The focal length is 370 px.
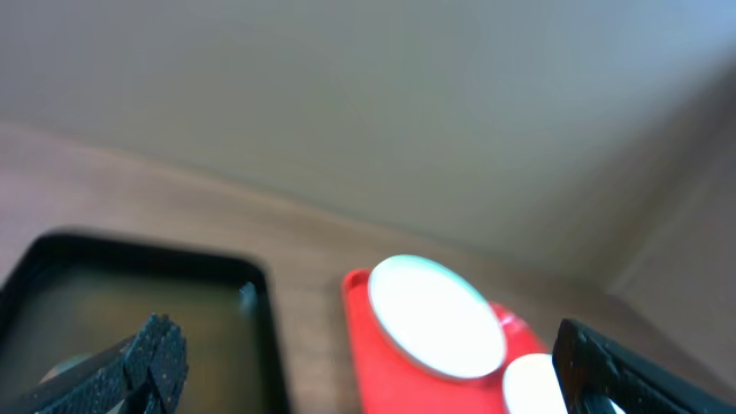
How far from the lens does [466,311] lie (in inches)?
19.98

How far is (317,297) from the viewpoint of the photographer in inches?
16.87

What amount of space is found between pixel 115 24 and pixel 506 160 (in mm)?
641

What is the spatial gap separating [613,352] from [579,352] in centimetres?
1.0

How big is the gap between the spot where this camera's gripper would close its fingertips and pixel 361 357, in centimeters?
29.6

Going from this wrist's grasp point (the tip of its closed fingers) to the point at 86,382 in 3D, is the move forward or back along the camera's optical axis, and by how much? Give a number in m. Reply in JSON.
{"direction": "back", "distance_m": 0.031}

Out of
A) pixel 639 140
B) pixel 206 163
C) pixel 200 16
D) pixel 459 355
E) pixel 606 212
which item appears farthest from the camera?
pixel 606 212

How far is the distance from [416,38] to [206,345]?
1.603 ft

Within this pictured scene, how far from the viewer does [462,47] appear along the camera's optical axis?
1.901 ft

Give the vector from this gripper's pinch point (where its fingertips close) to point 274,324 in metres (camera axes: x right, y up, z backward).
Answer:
(-0.082, -0.069, -0.232)

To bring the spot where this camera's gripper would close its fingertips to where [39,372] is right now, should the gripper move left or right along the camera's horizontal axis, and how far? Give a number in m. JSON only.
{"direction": "left", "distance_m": 0.208}

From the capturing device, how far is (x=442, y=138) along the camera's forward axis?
64.9 cm

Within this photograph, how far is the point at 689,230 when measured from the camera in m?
0.87

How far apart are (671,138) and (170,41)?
0.96m

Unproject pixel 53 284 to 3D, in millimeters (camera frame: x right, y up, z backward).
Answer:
(-249, -60, -291)

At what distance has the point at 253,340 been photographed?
329 millimetres

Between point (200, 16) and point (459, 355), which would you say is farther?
point (200, 16)

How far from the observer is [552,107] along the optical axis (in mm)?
675

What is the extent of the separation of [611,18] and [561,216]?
1.284ft

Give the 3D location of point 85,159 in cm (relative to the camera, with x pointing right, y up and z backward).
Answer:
(-36.1, 6.2, -47.1)

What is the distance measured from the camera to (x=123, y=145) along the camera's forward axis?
52.7 centimetres

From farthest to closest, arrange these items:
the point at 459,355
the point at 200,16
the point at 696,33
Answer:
the point at 696,33 → the point at 200,16 → the point at 459,355

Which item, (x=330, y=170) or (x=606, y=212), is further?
(x=606, y=212)

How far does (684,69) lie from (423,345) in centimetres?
74.8

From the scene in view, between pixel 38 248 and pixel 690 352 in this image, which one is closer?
pixel 38 248

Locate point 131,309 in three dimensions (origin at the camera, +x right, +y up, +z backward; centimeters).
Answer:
(-19.4, -8.3, -30.2)

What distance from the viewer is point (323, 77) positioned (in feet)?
1.80
